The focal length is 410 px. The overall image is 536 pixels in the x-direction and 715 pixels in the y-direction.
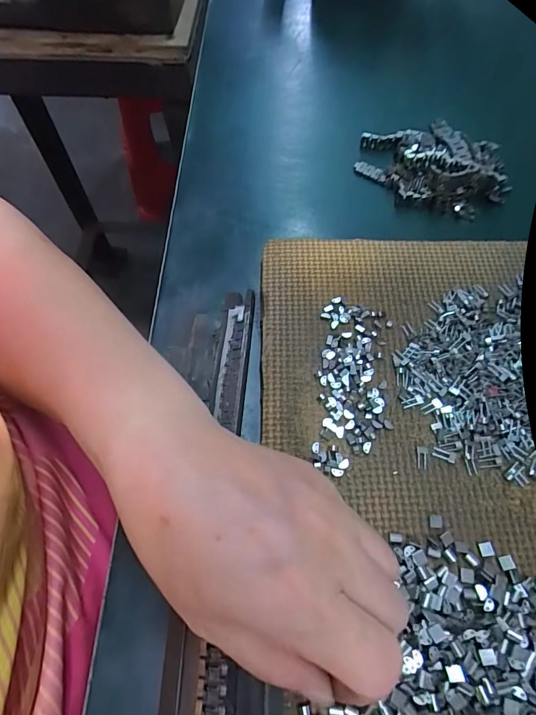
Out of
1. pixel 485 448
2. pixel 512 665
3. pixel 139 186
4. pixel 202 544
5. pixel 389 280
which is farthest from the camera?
pixel 139 186

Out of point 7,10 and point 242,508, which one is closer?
point 242,508

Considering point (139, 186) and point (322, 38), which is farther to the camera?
point (139, 186)

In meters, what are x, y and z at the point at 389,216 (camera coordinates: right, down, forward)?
(0.098, -0.113, 0.329)

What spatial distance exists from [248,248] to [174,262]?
0.185ft

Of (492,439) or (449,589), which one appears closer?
(449,589)

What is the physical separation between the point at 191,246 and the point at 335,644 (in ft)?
0.860

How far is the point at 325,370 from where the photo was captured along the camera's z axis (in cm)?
25.4

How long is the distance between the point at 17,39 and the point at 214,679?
2.017 ft

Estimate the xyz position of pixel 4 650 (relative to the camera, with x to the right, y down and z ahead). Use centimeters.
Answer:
(-11.6, 12.9, 18.1)

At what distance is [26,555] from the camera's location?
0.203 metres

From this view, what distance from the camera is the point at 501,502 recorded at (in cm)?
22.5

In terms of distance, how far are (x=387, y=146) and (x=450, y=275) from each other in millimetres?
140

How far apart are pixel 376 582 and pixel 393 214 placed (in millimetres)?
269

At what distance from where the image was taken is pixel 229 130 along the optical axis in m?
0.365

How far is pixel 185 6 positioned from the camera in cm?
44.1

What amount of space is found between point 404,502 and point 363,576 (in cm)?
7.8

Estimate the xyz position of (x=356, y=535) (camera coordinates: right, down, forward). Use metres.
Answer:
(0.035, 0.071, 0.164)

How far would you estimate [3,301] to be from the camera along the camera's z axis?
0.724 feet

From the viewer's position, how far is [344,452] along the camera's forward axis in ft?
0.766

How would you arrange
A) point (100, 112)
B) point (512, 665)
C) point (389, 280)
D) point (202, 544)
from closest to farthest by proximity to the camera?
point (202, 544) < point (512, 665) < point (389, 280) < point (100, 112)

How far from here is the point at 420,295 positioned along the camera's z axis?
28.3 centimetres

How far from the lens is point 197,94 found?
0.390 m
